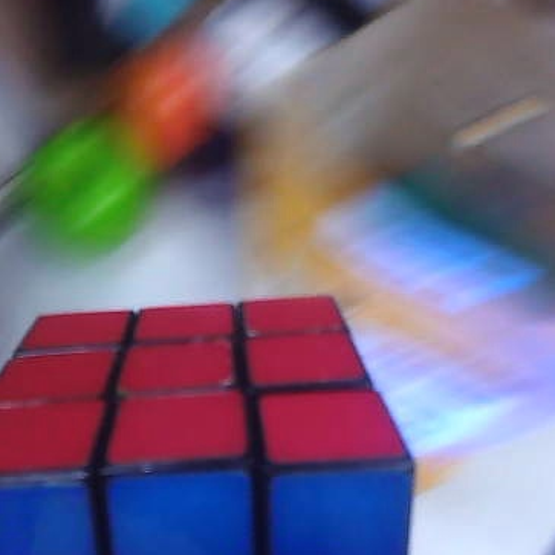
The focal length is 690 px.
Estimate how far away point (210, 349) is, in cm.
11.4
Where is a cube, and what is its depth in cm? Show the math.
Position in the image: (340, 467)
Edges: (267, 492), (409, 485)
Size in pixels = √((409 - 267)² + (492 - 485)²) = 142 px
True size ≈ 1.7 cm
Depth = focal length × true size / size in pixels = 690 × 1.7 / 142 = 8.3 cm
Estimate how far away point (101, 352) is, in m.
0.11
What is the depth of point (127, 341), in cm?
11.7
